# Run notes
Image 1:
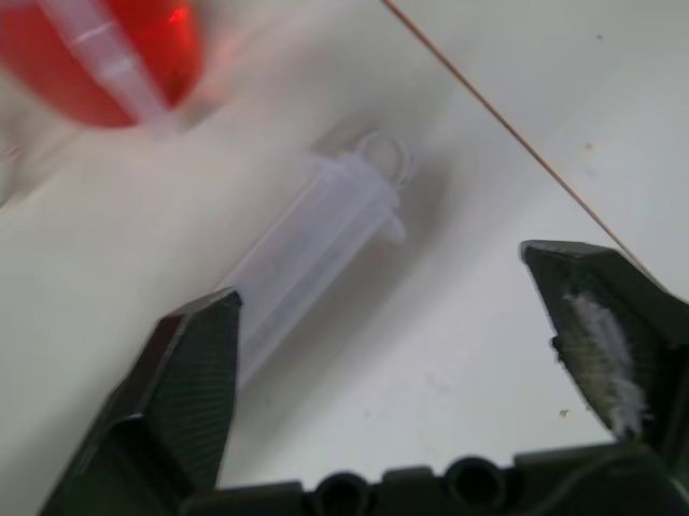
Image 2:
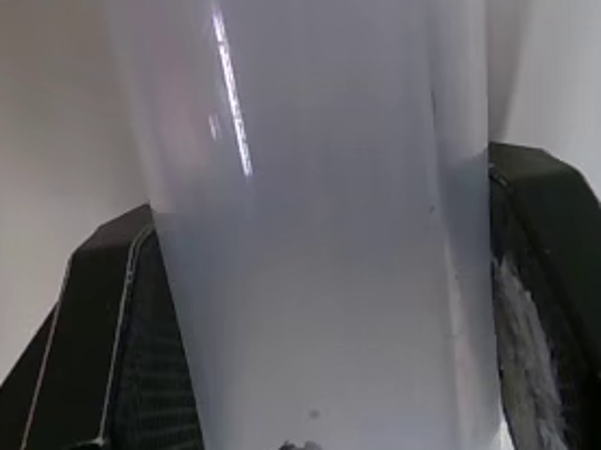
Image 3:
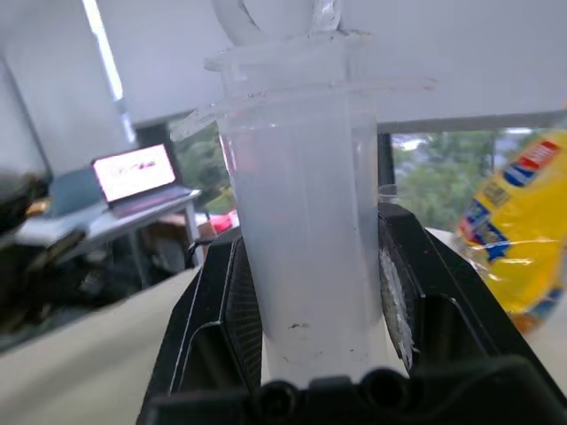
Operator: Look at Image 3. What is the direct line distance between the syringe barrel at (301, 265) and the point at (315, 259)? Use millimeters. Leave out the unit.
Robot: 3
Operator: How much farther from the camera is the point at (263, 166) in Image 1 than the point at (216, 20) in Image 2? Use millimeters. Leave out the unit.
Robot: 114
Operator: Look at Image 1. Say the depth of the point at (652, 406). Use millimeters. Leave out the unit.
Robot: 61
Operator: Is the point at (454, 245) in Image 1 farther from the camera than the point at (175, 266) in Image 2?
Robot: yes
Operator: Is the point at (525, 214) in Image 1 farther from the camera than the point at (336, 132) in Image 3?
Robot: yes
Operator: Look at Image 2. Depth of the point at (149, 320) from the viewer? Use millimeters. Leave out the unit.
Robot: 76
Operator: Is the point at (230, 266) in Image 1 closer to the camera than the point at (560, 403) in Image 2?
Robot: no
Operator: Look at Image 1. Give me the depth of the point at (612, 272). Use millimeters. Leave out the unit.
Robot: 73
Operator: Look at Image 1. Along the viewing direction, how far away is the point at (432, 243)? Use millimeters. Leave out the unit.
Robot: 185
